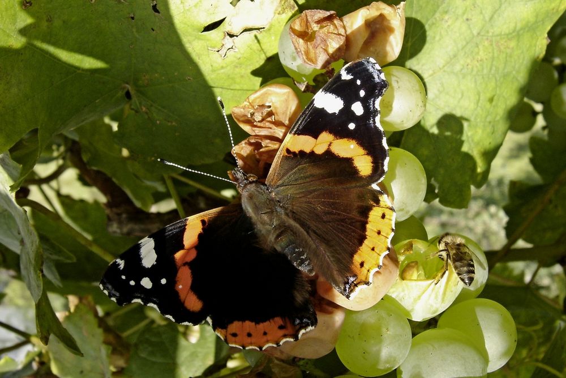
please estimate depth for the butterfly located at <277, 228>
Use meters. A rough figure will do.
About 0.16 m from the camera.
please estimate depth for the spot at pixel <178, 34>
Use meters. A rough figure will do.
About 0.15 m from the camera.
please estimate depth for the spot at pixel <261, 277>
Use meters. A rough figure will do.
About 0.16 m from the camera.
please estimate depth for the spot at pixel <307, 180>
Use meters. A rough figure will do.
About 0.16 m from the camera.
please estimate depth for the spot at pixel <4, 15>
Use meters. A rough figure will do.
About 0.14 m from the camera.
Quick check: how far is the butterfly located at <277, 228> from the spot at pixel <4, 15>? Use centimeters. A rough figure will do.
Somewhere around 6 cm.
